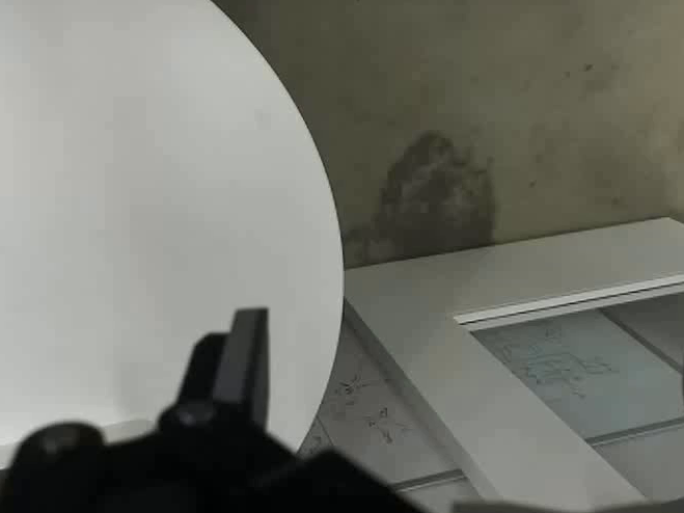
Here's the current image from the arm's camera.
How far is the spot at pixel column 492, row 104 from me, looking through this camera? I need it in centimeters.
155.2
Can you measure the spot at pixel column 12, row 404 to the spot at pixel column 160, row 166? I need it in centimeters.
31.5
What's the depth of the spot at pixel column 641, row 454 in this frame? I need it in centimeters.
109.3
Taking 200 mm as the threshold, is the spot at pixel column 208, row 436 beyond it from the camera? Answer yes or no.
No
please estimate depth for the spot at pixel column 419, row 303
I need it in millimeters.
1395
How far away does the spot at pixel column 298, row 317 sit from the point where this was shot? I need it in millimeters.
909
